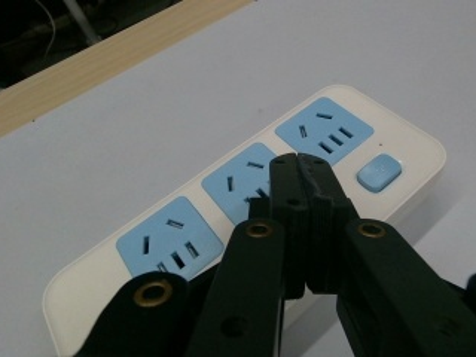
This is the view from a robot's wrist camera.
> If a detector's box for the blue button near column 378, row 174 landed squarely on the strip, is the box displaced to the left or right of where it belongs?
left
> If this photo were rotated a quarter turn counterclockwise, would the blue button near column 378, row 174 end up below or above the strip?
above
